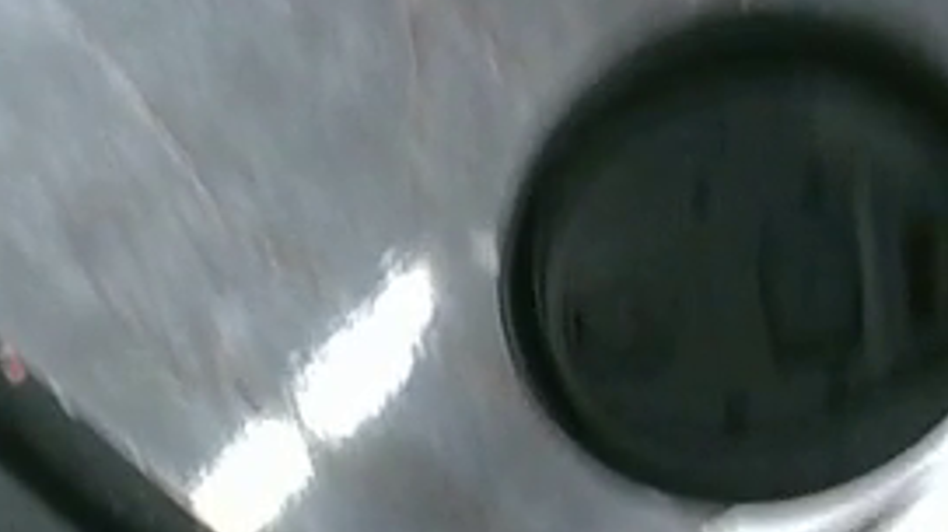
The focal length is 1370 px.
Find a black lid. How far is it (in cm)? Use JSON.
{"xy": [764, 243], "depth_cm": 21.9}
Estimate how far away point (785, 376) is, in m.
0.227
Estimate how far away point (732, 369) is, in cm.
22.7
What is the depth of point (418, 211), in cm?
32.8
